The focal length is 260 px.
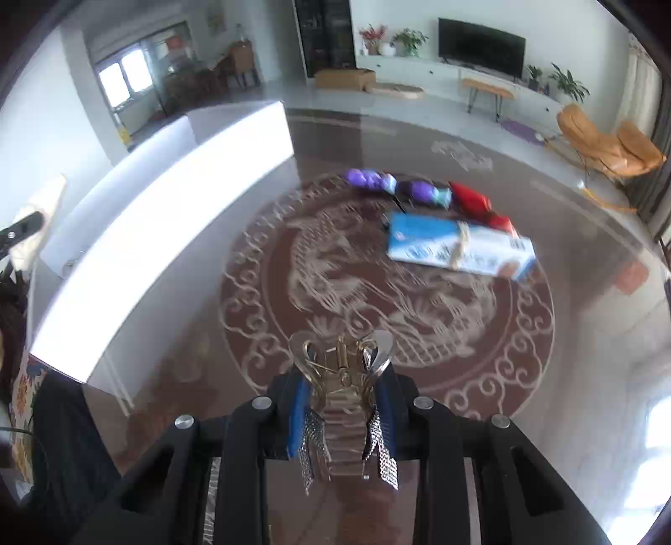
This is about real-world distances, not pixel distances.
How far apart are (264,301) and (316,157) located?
26.8cm

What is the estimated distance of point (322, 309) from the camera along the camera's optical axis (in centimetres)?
23.0

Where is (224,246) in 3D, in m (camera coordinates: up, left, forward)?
(0.051, 0.140, 0.291)

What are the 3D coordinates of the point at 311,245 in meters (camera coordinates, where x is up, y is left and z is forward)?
(0.046, 0.031, 0.274)

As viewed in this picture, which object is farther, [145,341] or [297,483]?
[145,341]

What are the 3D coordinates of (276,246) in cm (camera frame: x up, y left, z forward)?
(4.6, 7.0, 27.8)

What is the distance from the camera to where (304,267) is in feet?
0.847

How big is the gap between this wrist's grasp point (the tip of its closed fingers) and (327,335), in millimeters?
88

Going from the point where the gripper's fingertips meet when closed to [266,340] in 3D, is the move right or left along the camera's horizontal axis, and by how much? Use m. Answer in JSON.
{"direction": "left", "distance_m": 0.066}

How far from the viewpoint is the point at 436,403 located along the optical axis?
75 mm

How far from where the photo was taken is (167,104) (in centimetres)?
300.3

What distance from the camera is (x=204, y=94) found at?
2.916 m

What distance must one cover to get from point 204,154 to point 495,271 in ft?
1.188

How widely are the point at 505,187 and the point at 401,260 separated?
234 millimetres

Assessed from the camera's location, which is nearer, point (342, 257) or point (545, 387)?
point (545, 387)

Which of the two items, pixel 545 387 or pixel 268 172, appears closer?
pixel 545 387

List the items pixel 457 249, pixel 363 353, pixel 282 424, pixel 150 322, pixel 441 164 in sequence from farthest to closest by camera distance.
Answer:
pixel 441 164 > pixel 150 322 > pixel 457 249 > pixel 363 353 > pixel 282 424

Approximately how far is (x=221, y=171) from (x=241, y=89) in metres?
4.421

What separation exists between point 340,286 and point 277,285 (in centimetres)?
6.3

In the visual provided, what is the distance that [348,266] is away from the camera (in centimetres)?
25.4

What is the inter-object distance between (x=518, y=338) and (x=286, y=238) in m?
0.262

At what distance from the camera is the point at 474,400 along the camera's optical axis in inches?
6.74

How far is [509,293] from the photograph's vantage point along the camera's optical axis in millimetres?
218

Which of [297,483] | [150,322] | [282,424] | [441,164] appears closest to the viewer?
[282,424]

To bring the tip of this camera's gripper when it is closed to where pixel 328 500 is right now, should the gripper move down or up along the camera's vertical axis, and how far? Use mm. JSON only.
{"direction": "down", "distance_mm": 120}

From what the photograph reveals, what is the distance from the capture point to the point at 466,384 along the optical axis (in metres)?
0.179

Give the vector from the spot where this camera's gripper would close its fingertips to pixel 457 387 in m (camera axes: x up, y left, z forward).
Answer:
(-0.042, -0.093, 0.050)
